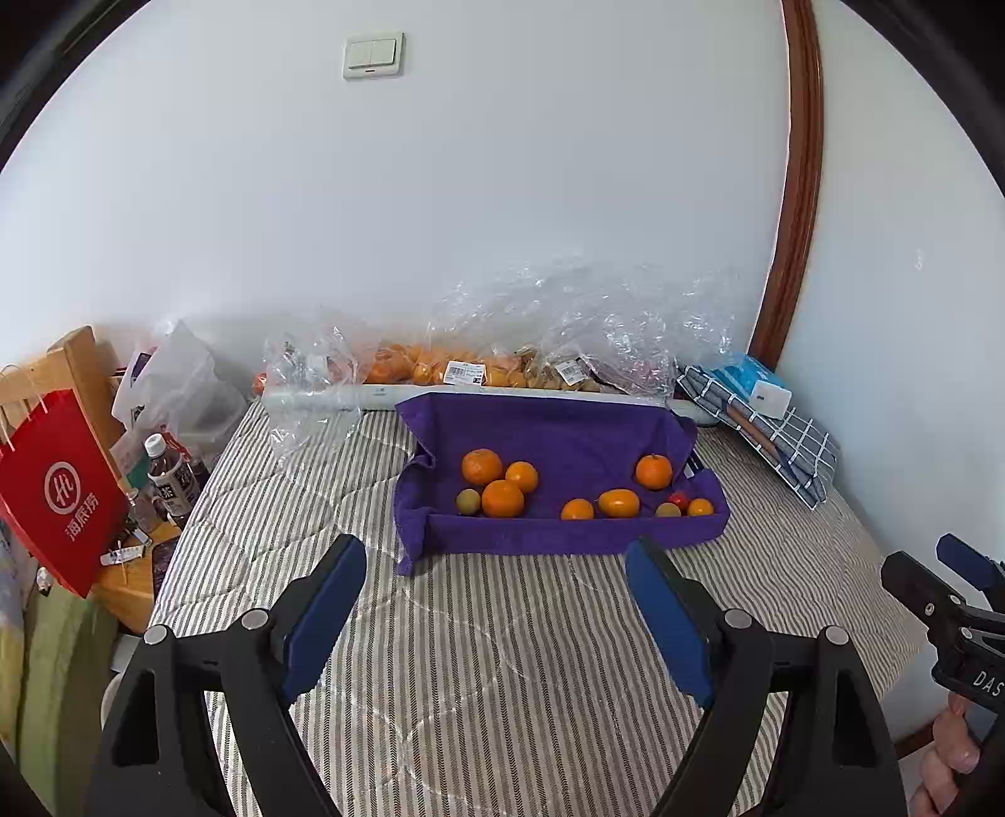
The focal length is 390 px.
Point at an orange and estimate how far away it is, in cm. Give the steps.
Location: (500, 498)
Edge pixels: (482, 498), (523, 498)
Span in pixels = 523 − 482 = 41 px
True span ≈ 3.9 cm
Distance from the camera = focal length × true span ÷ span in pixels = 390 × 3.9 ÷ 41 = 37.1 cm
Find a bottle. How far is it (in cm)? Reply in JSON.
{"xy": [173, 477], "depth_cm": 36.8}
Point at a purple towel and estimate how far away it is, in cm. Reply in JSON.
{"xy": [584, 449], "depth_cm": 46.1}
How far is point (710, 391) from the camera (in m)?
0.518
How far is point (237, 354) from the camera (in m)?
0.575
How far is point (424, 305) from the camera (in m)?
0.581
